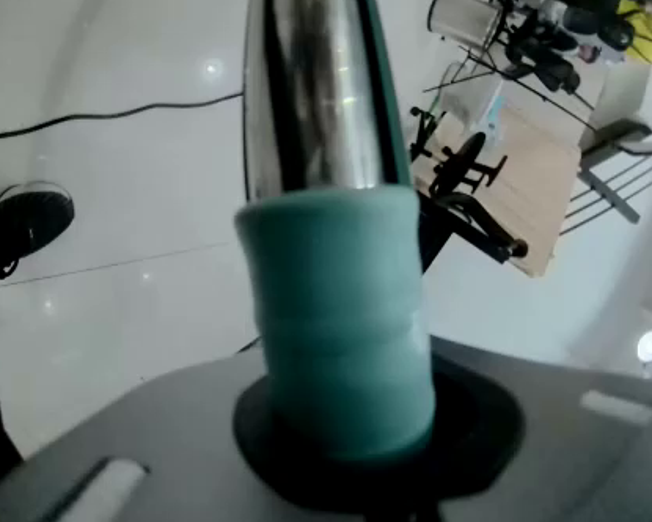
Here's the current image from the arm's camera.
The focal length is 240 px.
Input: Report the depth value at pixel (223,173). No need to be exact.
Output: 23in.
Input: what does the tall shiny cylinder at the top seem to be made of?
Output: it looks like polished metal.
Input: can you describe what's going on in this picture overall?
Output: it's a close-up view past a shiny metallic cylinder and a rounded sleeve, with a smooth gray surface below. behind them is a pale, glossy floor with a dark cable running across it. in the upper right there's some black equipment and other clutter, and the view looks tilted.
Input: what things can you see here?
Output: there's a shiny cylinder, a teal sleeve, a gray surface, a dark cable, a light wood-coloured panel and some black equipment.
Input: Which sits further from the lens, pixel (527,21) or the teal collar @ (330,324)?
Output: Pixel (527,21).
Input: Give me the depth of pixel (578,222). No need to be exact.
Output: 76in.
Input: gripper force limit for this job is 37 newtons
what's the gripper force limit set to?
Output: it's set to 37 newtons.
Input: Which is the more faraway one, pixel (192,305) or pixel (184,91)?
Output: Pixel (192,305).
